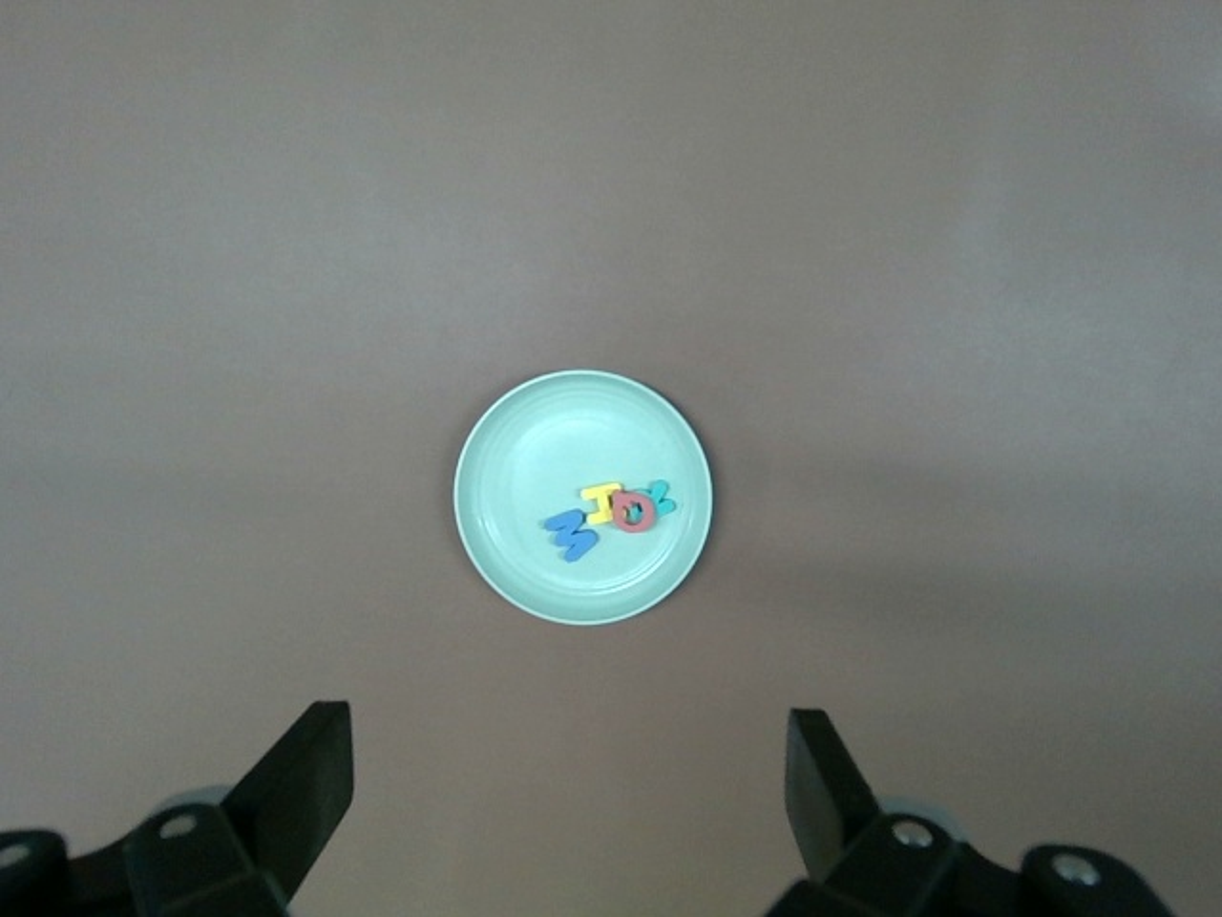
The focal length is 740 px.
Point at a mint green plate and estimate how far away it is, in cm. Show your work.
Location: (569, 430)
Opposite edges: (455, 497), (711, 497)
Apparent size = 711 - 455 = 256 px
True size ≈ 19.8 cm
Depth = focal length · true size / apparent size = 740 · 19.8 / 256 = 57.2 cm
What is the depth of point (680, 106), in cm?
55.4
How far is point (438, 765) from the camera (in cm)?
63.3
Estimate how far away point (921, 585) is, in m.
0.595
